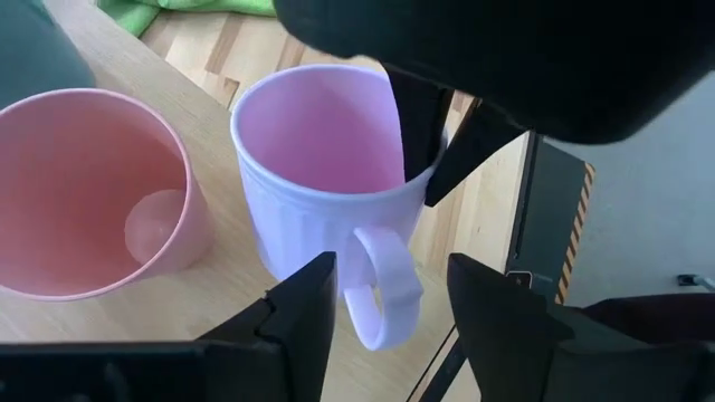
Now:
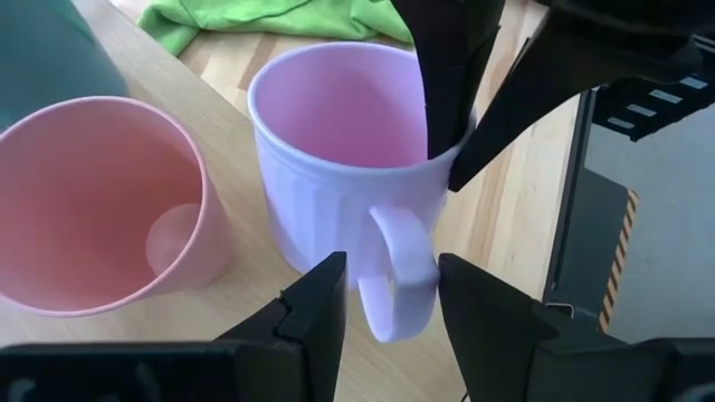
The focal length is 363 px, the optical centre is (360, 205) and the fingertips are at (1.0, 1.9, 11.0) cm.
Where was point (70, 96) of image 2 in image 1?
[44, 87]
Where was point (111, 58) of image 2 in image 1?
[71, 40]
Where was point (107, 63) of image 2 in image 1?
[68, 46]
